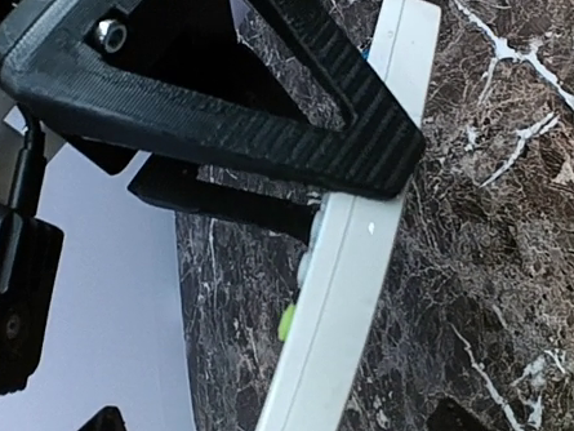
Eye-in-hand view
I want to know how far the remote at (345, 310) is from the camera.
About 7.9 cm.

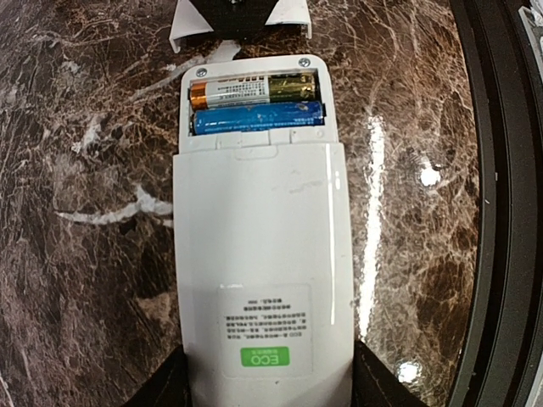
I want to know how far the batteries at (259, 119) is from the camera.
About 9.0 cm.

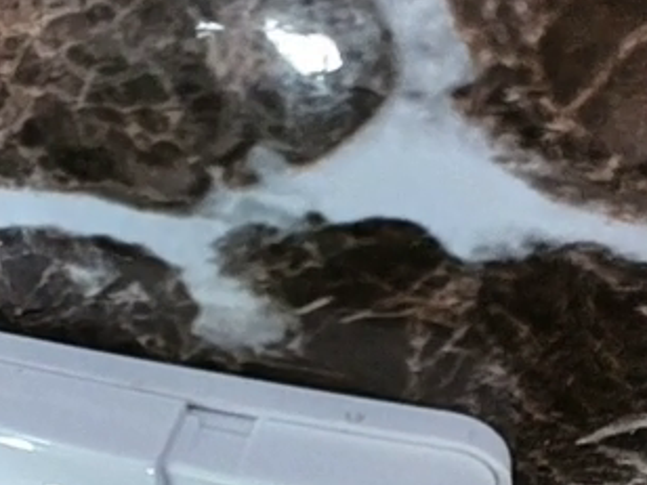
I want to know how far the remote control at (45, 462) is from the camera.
About 7.3 cm.

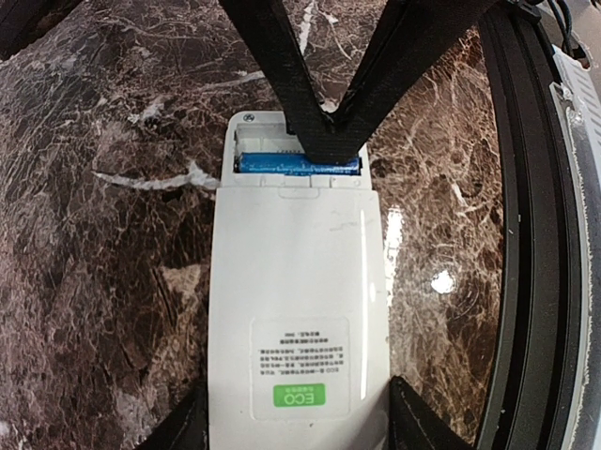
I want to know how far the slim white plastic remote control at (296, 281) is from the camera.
About 9.4 cm.

